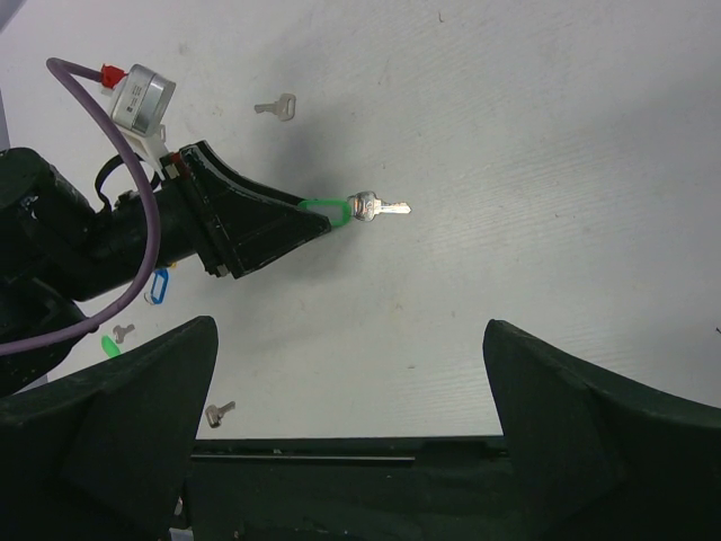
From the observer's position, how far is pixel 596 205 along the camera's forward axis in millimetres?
280

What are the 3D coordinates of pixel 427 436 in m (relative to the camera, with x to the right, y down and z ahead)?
(0.056, 0.135, 0.357)

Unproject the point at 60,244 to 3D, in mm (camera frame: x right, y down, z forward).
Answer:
(-193, -16, 284)

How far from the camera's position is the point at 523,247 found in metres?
0.306

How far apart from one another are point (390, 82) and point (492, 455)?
30.0 cm

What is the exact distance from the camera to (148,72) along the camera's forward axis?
28.2cm

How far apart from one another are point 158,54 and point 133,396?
1.791 ft

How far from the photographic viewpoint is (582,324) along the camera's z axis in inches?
11.35

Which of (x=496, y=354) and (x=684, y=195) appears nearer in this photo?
(x=496, y=354)

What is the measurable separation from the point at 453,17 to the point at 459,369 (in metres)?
0.262

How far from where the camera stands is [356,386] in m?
0.390

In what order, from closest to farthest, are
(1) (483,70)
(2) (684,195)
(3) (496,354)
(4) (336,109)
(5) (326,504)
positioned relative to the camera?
1. (3) (496,354)
2. (2) (684,195)
3. (1) (483,70)
4. (4) (336,109)
5. (5) (326,504)

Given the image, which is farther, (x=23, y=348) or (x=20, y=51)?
(x=20, y=51)

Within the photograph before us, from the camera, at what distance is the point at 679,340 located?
0.260 m

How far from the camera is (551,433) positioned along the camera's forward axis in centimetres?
9.8

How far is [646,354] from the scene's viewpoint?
0.270 m

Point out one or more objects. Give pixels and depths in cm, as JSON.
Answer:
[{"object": "key", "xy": [377, 207], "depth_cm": 36.7}, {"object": "brighter green tag", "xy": [110, 342], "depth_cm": 61.0}]

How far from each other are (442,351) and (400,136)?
0.172 metres
